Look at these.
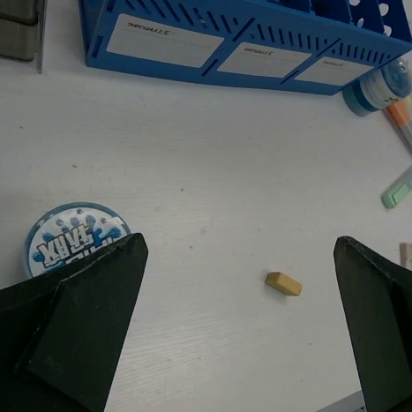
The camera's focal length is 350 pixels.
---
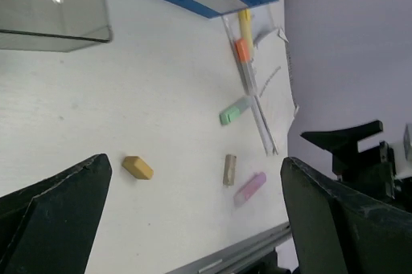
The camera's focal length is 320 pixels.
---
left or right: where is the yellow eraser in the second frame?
left

